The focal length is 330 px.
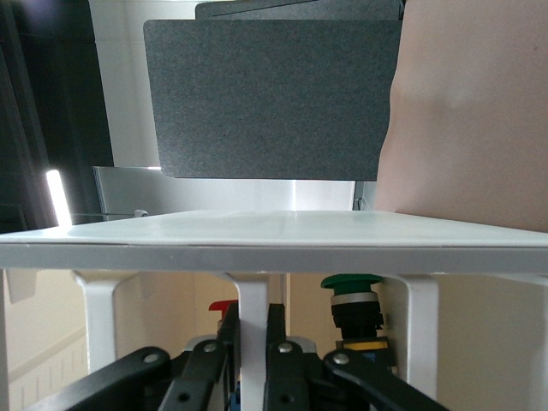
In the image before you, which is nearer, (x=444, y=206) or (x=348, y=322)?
(x=348, y=322)

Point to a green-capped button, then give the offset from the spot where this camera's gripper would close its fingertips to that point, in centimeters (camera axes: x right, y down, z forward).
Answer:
[353,300], offset (5.5, -0.9, 2.9)

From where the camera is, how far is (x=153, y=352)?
0.112 meters

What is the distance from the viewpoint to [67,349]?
200mm

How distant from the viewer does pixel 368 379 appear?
0.100m

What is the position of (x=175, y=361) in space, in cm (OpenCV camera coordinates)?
(-3.6, 5.4, 11.7)

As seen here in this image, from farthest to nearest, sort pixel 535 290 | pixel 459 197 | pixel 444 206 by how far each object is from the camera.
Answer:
pixel 444 206 > pixel 459 197 > pixel 535 290

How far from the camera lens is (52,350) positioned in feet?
0.614

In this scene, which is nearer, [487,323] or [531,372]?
[531,372]

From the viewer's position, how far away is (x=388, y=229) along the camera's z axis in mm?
189

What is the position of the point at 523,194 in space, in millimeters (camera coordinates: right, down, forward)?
(157, -9, 209)

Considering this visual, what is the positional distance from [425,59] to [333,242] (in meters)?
0.335

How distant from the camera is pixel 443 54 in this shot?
1.071ft

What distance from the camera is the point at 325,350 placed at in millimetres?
266

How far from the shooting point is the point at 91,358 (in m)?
0.134

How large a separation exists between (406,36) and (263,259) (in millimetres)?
439

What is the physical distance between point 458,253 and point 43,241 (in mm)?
163

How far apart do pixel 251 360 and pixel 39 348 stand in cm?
12.5
